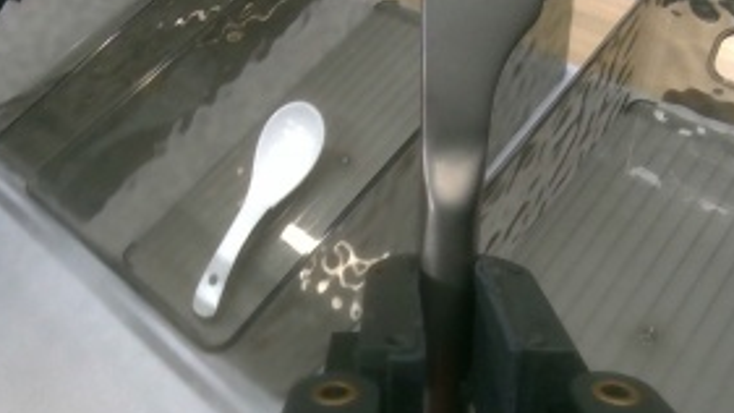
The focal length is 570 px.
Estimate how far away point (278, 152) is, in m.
0.330
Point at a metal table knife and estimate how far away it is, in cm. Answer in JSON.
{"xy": [468, 82], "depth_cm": 8.0}
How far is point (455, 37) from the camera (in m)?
0.079
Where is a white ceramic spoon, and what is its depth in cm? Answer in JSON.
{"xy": [262, 197], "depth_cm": 32.1}
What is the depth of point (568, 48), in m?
0.326
